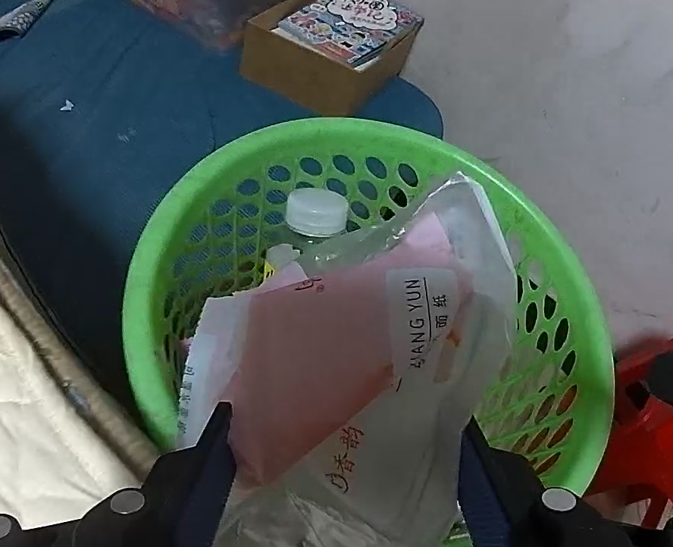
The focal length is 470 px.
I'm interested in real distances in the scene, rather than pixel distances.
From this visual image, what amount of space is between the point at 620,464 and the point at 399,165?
1.822 feet

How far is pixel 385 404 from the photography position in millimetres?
111

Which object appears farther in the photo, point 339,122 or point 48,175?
point 48,175

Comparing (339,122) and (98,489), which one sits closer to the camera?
(98,489)

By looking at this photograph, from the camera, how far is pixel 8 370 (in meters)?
0.128

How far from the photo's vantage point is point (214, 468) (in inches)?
3.34

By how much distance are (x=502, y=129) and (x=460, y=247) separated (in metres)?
0.778

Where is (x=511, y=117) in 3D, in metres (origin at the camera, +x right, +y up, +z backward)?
(0.315, 0.286, -0.772)

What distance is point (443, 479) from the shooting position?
0.358ft

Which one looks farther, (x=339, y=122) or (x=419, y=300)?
(x=339, y=122)

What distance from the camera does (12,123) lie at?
0.559 m

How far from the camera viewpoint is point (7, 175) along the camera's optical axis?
514 mm

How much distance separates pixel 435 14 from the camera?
74.0 cm

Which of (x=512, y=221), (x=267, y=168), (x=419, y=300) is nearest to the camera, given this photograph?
(x=419, y=300)

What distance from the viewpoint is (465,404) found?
108mm

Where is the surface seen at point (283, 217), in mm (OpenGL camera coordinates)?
(-36, 38, -315)

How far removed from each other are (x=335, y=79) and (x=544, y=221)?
1.536ft

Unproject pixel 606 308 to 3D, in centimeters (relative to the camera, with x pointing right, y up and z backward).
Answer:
(56.2, -6.8, -85.4)

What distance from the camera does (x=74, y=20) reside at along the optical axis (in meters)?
0.727

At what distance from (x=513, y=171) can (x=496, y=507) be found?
2.809 ft

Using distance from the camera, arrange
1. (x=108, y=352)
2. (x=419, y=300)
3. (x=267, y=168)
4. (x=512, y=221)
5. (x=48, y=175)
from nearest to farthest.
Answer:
(x=419, y=300)
(x=267, y=168)
(x=512, y=221)
(x=108, y=352)
(x=48, y=175)

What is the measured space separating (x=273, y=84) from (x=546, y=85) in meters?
0.458
